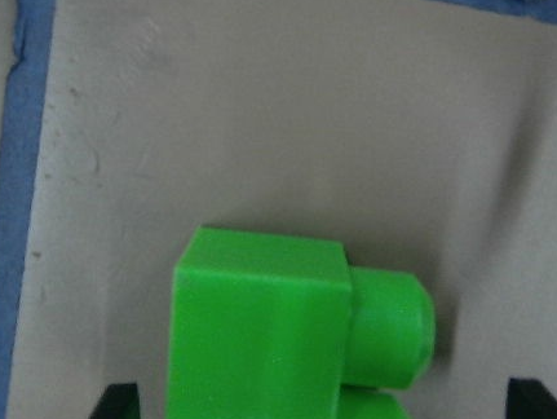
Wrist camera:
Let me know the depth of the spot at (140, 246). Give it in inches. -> Approx. 6.2 in.
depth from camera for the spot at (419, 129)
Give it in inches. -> Approx. 5.8 in.
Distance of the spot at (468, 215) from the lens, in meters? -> Approx. 0.153 m.
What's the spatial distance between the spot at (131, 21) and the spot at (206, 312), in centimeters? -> Approx. 7.2 cm.
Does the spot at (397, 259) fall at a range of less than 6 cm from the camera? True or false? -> False.
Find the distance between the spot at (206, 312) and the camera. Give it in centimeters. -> Approx. 12.7 cm.
